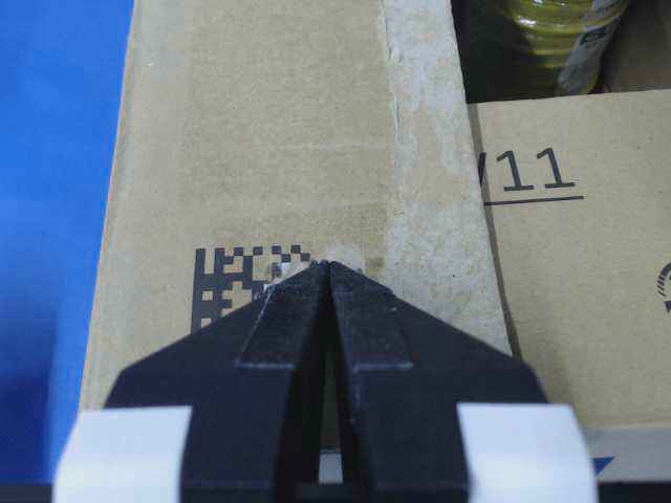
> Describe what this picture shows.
A black gripper with pale pads is over a brown cardboard box with a printed black code, with another box and a yellow-green container beside it and a blue surface on the left.
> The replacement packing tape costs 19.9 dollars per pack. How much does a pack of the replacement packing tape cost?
It costs 19.9 dollars per pack.
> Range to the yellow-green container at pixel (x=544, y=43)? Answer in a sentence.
That's 25.3 cm.
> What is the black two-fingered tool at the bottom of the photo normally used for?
It is normally used for gripping and picking up objects.
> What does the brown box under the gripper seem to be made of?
It seems to be made of cardboard.
